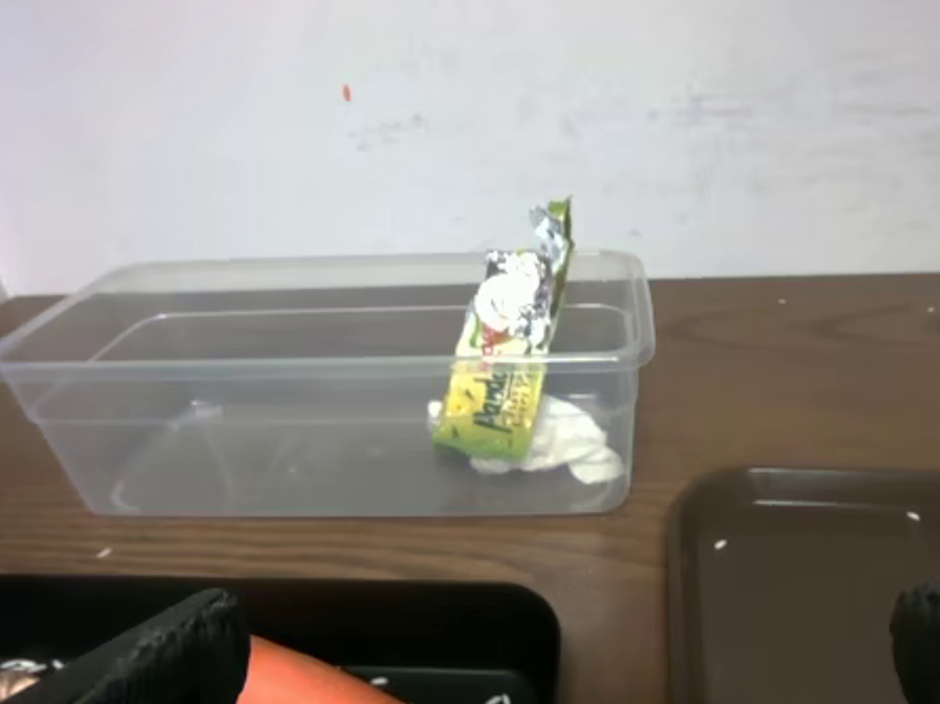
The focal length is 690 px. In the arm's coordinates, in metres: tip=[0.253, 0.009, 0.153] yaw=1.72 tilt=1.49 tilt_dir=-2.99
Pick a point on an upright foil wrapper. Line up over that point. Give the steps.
Upright foil wrapper: at (506, 336)
Going straight down, the gripper lands: below the image
Gap right in the image: about -0.037 m
Gap up in the image: about 0.276 m
Image right, in the arm's axes = (cos(yaw), sin(yaw)) = (cos(1.72), sin(1.72)) = (-0.149, 0.989)
Image up, in the arm's axes = (-sin(yaw), cos(yaw)) = (-0.989, -0.149)
Move = gap right * image right + gap up * image up = -0.037 * (-0.149, 0.989) + 0.276 * (-0.989, -0.149) = (-0.267, -0.078) m
New position = tip + move = (0.253, 0.009) + (-0.267, -0.078) = (-0.014, -0.069) m
Distance to move = sqrt((-0.267)^2 + (-0.078)^2) = 0.278 m
Lined up before moving (within 0.02 m)? 0.278 >= 0.02, so no
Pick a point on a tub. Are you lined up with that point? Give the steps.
Tub: at (209, 422)
Going straight down, the gripper lands: below the image
Gap right in the image: about -0.172 m
Gap up in the image: about 0.202 m
Image right, in the arm's axes = (cos(yaw), sin(yaw)) = (cos(1.72), sin(1.72)) = (-0.149, 0.989)
Image up, in the arm's axes = (-sin(yaw), cos(yaw)) = (-0.989, -0.149)
Move = gap right * image right + gap up * image up = -0.172 * (-0.149, 0.989) + 0.202 * (-0.989, -0.149) = (-0.174, -0.200) m
New position = tip + move = (0.253, 0.009) + (-0.174, -0.200) = (0.079, -0.191) m
Distance to move = sqrt((-0.174)^2 + (-0.200)^2) = 0.265 m
Lined up (within 0.02 m)? 0.265 >= 0.02, so no
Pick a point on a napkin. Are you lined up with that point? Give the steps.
Napkin: at (565, 439)
Going straight down, the gripper lands: below the image
Gap right in the image: about -0.004 m
Gap up in the image: about 0.201 m
Image right, in the arm's axes = (cos(yaw), sin(yaw)) = (cos(1.72), sin(1.72)) = (-0.149, 0.989)
Image up, in the arm's axes = (-sin(yaw), cos(yaw)) = (-0.989, -0.149)
Move = gap right * image right + gap up * image up = -0.004 * (-0.149, 0.989) + 0.201 * (-0.989, -0.149) = (-0.198, -0.034) m
New position = tip + move = (0.253, 0.009) + (-0.198, -0.034) = (0.055, -0.025) m
Distance to move = sqrt((-0.198)^2 + (-0.034)^2) = 0.201 m
Lined up (within 0.02 m)? 0.201 >= 0.02, so no
